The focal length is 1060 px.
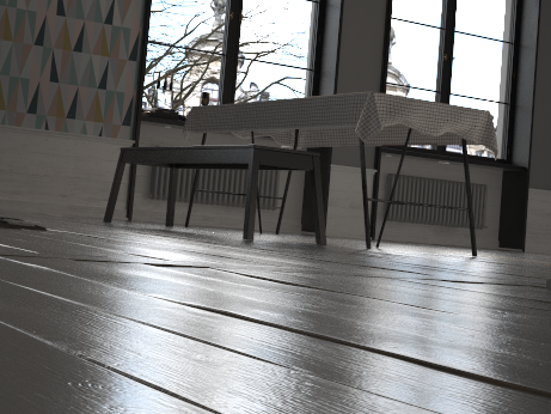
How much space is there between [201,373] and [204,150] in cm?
475

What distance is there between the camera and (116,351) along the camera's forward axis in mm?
848

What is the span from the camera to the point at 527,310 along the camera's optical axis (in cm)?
184

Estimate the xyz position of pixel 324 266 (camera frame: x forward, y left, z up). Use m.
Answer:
(2.81, -0.13, -0.15)

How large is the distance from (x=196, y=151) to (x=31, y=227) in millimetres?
1962

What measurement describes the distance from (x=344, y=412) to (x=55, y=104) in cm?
710

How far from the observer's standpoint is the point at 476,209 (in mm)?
10054

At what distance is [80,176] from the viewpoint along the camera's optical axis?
766 cm

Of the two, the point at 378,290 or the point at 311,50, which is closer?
the point at 378,290

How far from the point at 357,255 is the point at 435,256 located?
3.36 feet

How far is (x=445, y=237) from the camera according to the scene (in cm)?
998

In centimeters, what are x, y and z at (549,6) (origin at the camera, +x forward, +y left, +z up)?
(1024, -262, 193)

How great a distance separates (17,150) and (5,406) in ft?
23.0

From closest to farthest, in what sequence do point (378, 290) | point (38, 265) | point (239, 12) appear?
point (38, 265) → point (378, 290) → point (239, 12)

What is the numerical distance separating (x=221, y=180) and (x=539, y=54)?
11.8 feet

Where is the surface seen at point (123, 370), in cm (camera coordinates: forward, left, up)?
(76, 11, -12)

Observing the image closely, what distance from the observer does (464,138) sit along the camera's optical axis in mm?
5720

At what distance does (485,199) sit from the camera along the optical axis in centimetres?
1011

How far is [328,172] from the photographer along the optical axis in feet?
29.0

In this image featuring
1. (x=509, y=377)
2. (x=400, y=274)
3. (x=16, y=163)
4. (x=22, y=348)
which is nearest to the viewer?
(x=22, y=348)

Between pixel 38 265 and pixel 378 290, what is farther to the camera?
pixel 378 290

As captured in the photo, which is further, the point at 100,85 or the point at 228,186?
the point at 228,186

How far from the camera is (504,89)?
10.5 metres
